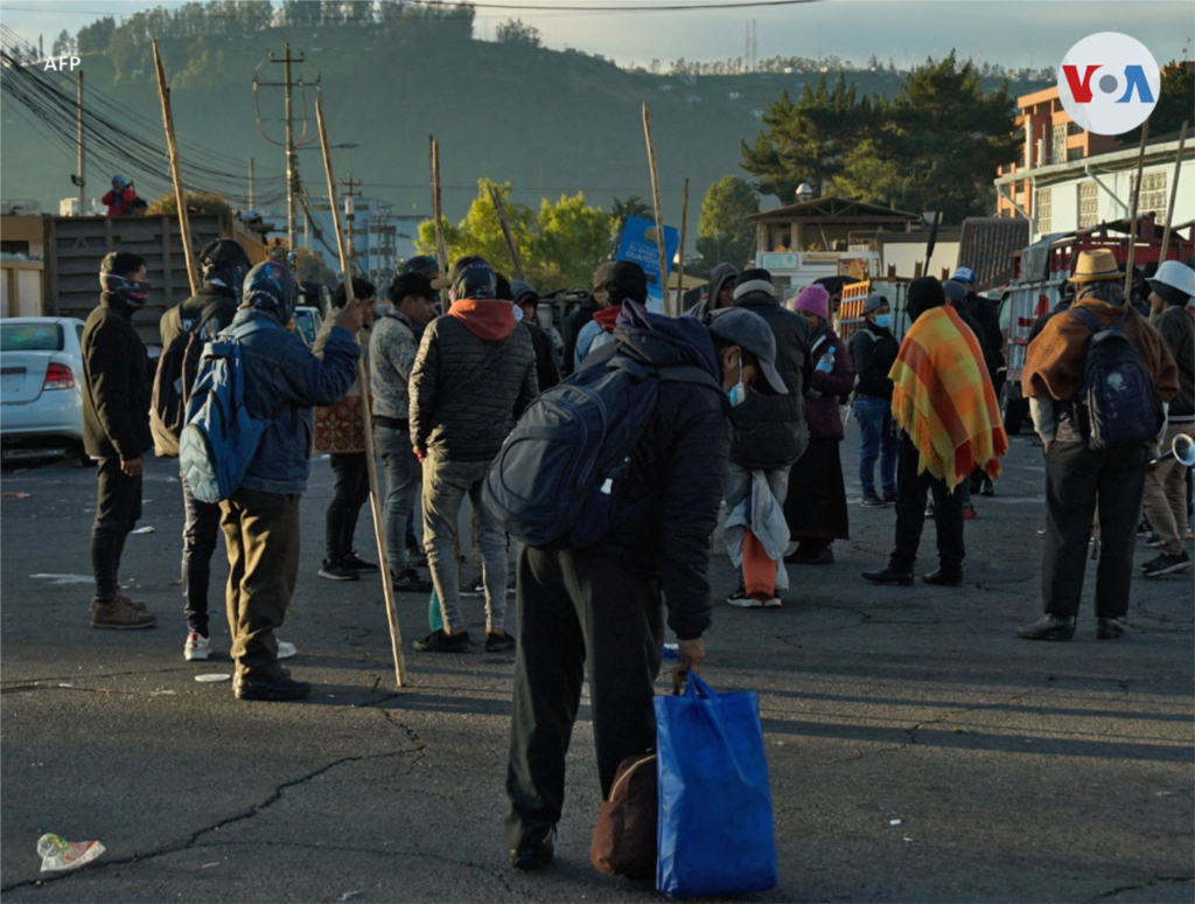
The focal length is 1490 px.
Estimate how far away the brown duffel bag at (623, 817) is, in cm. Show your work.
Edge pixels: (631, 757), (627, 878)
Physical size ≈ 33.2 cm
Apparent size = √((631 - 627)² + (878 - 757)²) = 121 px
Depth = focal length × physical size / apparent size = 1490 × 33.2 / 121 = 408.8 cm
